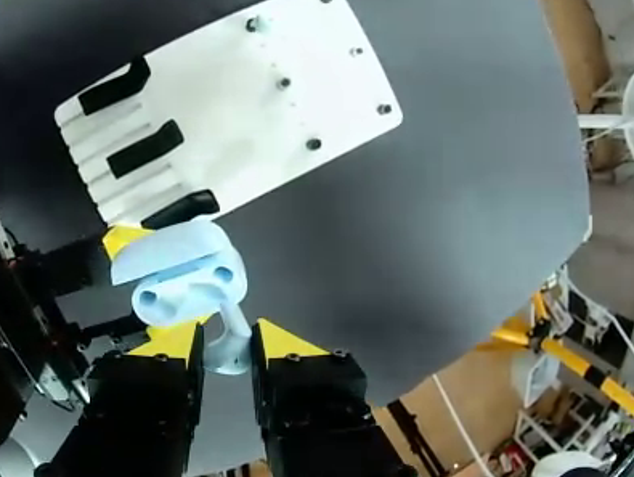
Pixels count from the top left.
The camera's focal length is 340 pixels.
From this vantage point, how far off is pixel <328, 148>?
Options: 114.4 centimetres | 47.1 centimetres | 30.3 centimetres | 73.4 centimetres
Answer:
30.3 centimetres
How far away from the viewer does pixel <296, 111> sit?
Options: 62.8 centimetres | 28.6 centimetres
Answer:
28.6 centimetres
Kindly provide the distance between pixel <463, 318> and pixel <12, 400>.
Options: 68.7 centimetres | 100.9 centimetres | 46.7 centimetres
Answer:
46.7 centimetres
